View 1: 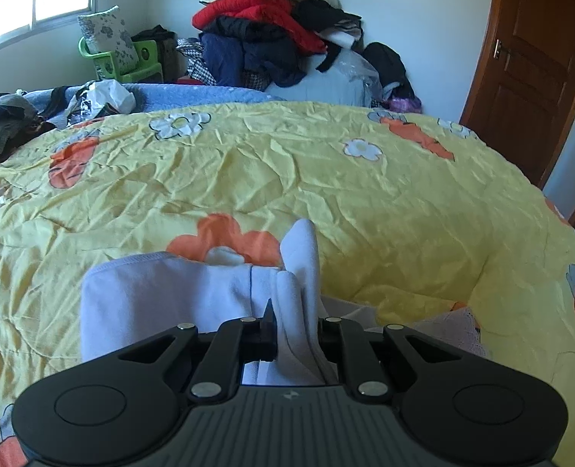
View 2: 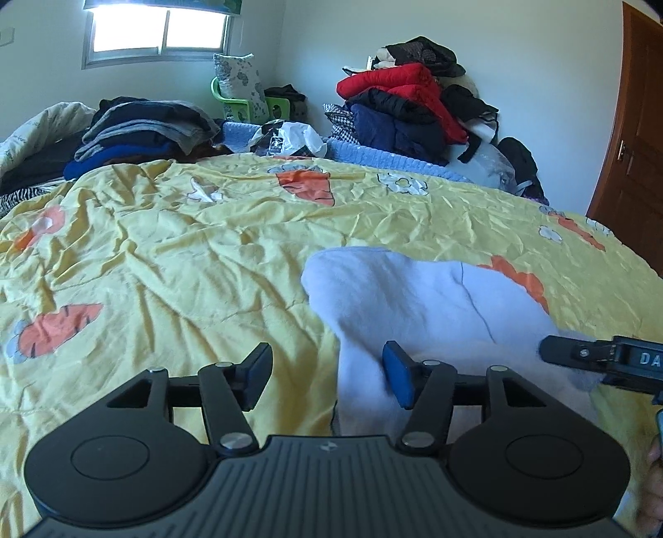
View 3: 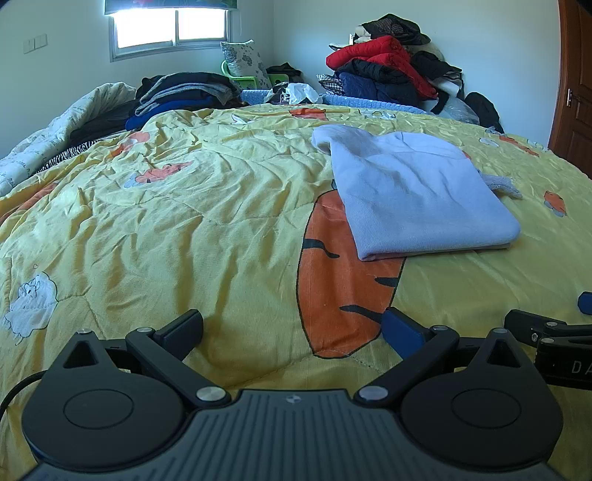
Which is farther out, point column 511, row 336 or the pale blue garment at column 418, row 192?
the pale blue garment at column 418, row 192

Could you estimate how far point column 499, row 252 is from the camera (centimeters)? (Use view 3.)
19 cm

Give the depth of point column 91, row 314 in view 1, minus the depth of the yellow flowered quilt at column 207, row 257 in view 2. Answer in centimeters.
-11 cm

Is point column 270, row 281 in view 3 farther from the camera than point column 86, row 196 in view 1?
no

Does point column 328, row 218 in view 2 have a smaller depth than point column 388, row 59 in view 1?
yes

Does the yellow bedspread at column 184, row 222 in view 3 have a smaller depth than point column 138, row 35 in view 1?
yes

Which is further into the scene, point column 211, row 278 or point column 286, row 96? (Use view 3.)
point column 286, row 96

